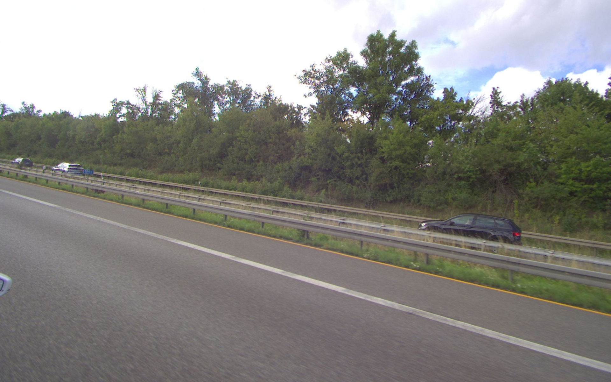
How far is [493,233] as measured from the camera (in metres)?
13.4

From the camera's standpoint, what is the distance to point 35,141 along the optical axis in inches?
2719

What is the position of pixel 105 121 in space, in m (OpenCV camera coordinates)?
(-34.90, -12.99, 54.31)

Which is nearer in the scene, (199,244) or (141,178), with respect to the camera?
(199,244)

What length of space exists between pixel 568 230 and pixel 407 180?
1059 cm

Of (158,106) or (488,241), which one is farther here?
(158,106)

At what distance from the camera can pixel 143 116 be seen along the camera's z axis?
57.5 metres

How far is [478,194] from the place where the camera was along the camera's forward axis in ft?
78.0

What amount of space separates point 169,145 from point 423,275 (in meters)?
42.2

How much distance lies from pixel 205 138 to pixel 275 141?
31.4 feet

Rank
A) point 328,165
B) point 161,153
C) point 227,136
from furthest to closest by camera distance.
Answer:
point 161,153, point 227,136, point 328,165

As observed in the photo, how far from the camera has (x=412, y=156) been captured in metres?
26.7

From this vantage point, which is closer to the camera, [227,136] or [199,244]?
[199,244]

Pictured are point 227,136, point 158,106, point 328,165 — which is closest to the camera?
point 328,165

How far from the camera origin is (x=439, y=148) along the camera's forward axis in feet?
83.6

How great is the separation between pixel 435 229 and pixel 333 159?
19.1 metres

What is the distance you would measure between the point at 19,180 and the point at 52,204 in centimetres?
1605

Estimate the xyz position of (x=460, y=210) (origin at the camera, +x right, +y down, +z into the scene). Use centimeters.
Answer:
(1129, 79, 2312)

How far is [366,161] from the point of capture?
1109 inches

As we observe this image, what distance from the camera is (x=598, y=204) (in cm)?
2025

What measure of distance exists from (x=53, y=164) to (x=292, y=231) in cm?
5924

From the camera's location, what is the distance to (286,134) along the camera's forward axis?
35.4 meters

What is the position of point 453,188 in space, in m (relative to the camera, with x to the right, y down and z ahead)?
(11.50, -0.80, 24.67)
